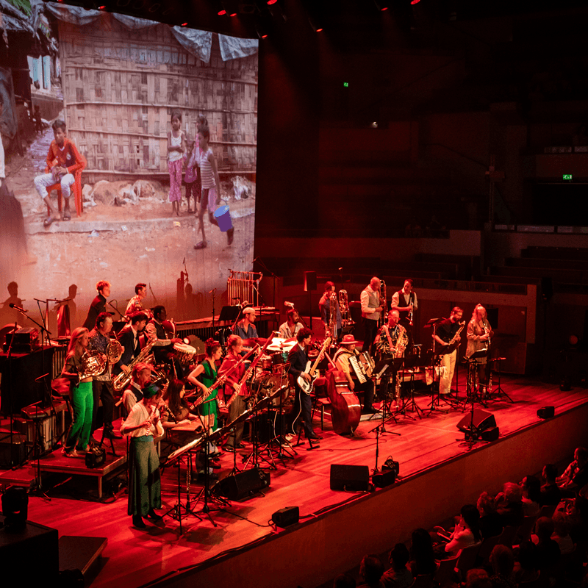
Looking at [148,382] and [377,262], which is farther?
[377,262]

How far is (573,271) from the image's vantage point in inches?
631

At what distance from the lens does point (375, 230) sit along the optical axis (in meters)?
19.1

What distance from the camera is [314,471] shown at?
8766 mm

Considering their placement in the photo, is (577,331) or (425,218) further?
(425,218)

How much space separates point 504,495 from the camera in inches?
290

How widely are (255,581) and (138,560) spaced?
1.04 meters

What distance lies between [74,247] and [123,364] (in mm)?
4449

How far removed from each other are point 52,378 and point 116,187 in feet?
14.8

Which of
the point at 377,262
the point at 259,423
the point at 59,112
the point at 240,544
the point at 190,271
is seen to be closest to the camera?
the point at 240,544

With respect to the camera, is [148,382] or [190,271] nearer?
[148,382]

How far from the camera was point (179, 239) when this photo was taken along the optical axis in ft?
46.8

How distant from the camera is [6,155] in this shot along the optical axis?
11.5 m

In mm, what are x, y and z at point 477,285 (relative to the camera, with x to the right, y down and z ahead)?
(3560, -164, 14742)

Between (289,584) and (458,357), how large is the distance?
827 centimetres

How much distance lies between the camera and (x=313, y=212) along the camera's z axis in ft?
66.7

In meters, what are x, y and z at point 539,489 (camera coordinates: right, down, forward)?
(2.48, 1.98, 7.68)

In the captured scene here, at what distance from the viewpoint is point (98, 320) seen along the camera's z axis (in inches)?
316

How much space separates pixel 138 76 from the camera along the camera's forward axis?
520 inches

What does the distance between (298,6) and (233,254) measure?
5.63m

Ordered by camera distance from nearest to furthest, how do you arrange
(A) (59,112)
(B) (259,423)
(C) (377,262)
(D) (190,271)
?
1. (B) (259,423)
2. (A) (59,112)
3. (D) (190,271)
4. (C) (377,262)

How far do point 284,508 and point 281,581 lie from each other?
0.70 m

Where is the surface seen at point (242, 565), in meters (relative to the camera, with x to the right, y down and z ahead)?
(-0.44, 2.37, 6.61)
